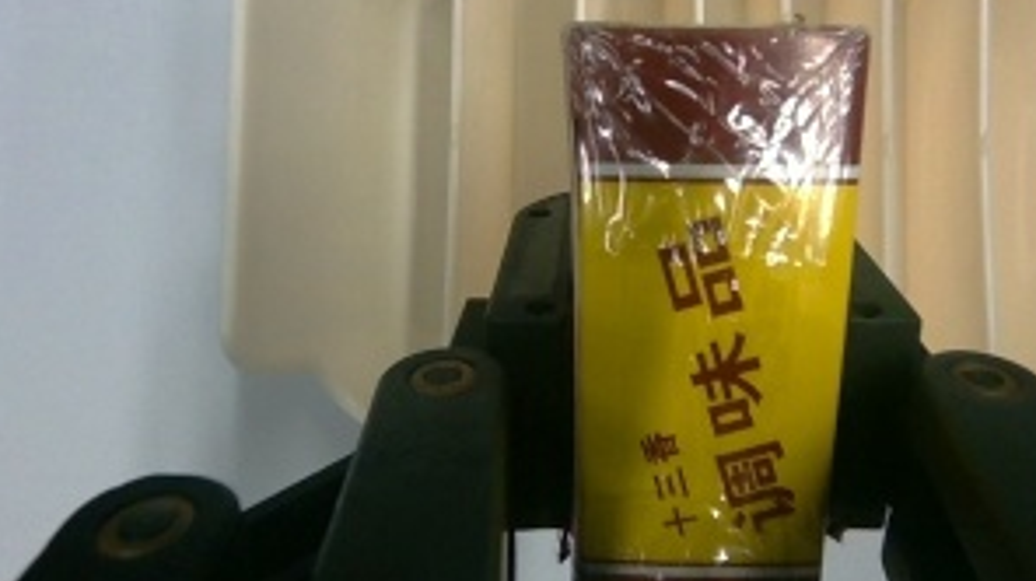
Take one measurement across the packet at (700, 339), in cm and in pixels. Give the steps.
Real size: about 2.7 cm
Edge pixels: (575, 339), (845, 339)
Apparent size = 845 - 575 = 270 px
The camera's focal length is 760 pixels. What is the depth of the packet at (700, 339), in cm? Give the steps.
Distance from the camera = focal length * real size / apparent size = 760 * 2.7 / 270 = 7.6 cm
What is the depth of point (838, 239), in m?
0.074
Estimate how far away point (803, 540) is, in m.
0.078
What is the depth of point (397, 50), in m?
0.240
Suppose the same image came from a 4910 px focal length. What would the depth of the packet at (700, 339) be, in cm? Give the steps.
Distance from the camera = focal length * real size / apparent size = 4910 * 2.7 / 270 = 49.1 cm
